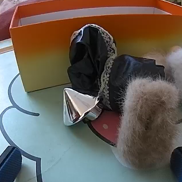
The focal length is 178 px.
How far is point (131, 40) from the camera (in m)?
0.169
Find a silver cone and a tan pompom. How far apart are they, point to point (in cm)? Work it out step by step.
Silver cone: pixel (78, 107), depth ~ 12.9 cm
Tan pompom: pixel (146, 123), depth ~ 9.6 cm
Difference in the image plane ~ 4.1 cm
Depth difference = 12.9 - 9.6 = 3.3 cm
Total distance = sqrt(difference in the image plane**2 + depth difference**2) = sqrt(4.1**2 + 3.3**2) = 5.3 cm
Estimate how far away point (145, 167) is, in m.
0.107
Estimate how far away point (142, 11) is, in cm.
27.9
